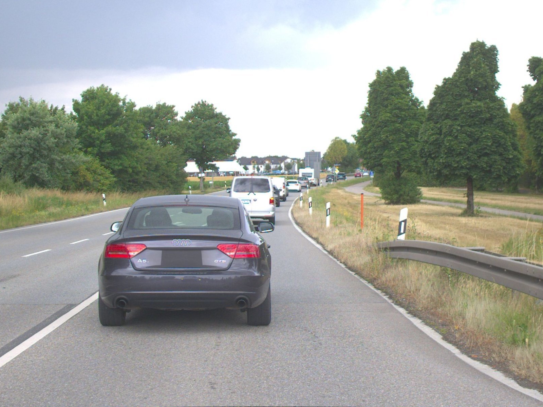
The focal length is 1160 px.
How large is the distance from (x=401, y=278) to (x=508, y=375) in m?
8.20

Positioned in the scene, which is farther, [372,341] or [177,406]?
[372,341]

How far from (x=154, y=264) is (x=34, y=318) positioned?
104 inches

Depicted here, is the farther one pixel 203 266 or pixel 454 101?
pixel 454 101

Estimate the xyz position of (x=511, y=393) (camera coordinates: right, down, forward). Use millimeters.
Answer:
(1771, 1394, 8592)

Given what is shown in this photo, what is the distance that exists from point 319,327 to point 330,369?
267 cm

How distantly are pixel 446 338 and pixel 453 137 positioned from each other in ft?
188

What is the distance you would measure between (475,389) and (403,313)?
196 inches

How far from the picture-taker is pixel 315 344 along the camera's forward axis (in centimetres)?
1125

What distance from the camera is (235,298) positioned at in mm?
11190

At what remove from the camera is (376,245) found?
80.2ft

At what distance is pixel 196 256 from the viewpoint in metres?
11.2

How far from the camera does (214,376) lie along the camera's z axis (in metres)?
9.20

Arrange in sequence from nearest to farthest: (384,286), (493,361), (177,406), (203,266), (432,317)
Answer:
1. (177,406)
2. (493,361)
3. (203,266)
4. (432,317)
5. (384,286)

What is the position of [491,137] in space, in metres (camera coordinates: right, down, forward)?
(12.67, -3.76, 67.09)

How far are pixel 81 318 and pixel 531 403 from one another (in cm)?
636

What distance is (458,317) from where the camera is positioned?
41.5 feet

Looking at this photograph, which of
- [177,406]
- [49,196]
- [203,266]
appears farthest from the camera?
[49,196]

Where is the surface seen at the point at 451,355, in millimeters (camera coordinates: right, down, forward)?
(1616, 1356, 10452)

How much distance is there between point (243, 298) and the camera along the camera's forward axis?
1116 centimetres

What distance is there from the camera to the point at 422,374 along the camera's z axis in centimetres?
942

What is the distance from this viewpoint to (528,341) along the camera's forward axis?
1027cm

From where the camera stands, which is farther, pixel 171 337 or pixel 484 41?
pixel 484 41
